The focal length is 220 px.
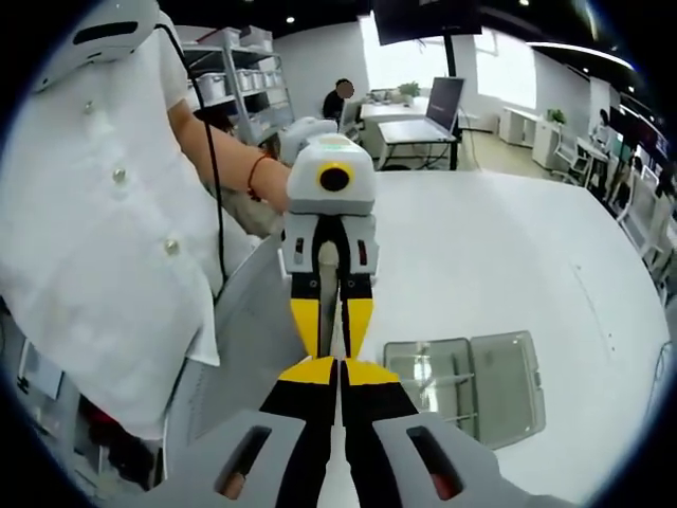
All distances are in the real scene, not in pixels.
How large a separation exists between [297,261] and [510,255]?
0.45 metres

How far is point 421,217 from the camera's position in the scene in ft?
1.68

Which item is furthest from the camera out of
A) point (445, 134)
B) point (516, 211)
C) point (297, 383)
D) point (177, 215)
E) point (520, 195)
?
point (445, 134)

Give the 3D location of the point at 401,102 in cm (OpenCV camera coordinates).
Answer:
(81.8, -207.9, 235.1)

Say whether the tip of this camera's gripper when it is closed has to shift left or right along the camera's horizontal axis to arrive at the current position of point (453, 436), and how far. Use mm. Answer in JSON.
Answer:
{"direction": "right", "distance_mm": 29}

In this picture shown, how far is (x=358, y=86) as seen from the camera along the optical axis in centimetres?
326.3

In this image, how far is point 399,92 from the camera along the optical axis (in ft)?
7.75

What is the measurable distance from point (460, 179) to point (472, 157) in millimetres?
2723

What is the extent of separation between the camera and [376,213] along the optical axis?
553 millimetres

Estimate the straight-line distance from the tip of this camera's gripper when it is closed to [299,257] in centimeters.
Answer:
8.7

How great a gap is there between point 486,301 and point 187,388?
1.456 feet

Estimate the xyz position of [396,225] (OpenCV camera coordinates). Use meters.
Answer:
(0.131, -0.077, 0.506)

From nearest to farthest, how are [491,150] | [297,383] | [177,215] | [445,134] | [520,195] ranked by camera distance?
[297,383] → [177,215] → [520,195] → [445,134] → [491,150]

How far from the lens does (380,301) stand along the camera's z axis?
0.37 metres

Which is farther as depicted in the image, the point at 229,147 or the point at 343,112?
the point at 343,112

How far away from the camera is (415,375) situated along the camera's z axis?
26.7cm

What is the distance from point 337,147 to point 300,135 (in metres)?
0.04

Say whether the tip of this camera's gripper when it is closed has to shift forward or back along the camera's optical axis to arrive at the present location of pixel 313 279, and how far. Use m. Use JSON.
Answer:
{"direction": "forward", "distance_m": 0.040}

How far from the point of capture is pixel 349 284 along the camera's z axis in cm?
17.2

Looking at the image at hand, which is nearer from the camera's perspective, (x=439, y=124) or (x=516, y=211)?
(x=516, y=211)

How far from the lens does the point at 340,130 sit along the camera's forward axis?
2.06 meters

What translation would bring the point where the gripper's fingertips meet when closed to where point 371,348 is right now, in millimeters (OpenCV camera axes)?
(44, 71, 186)

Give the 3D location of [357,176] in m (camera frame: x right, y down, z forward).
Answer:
(0.013, -0.062, 0.160)

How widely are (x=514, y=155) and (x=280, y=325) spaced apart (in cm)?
426.9

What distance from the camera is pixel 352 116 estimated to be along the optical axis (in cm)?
218.9

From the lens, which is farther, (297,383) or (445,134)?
(445,134)

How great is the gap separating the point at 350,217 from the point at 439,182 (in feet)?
1.85
